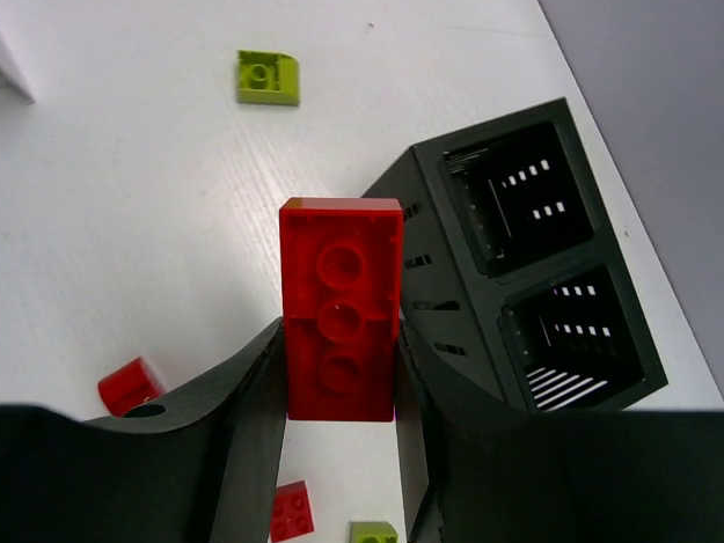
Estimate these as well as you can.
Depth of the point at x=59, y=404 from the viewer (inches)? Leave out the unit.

12.3

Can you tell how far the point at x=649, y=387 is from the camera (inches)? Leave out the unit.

10.7

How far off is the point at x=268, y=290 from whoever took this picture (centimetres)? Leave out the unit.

35.2

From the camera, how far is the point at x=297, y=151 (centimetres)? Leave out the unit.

36.5

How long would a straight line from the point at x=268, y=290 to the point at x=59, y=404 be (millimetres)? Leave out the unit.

164

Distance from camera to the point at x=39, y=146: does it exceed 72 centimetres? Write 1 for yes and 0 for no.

0

